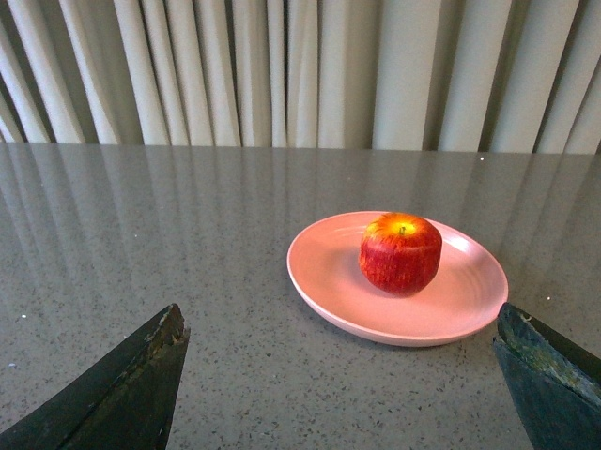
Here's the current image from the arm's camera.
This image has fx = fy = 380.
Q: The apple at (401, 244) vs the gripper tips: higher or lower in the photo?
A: Higher
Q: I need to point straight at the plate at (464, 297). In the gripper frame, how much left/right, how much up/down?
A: Right: 13.8 centimeters, then down: 15.0 centimeters
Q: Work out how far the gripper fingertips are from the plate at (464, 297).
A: 27.4 centimeters
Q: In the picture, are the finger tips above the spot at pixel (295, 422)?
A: Yes
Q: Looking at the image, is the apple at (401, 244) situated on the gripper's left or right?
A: Right
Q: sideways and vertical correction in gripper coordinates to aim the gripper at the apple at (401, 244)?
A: Right: 7.3 centimeters, then down: 9.3 centimeters
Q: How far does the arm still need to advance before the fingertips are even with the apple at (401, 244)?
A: 18.0 centimeters
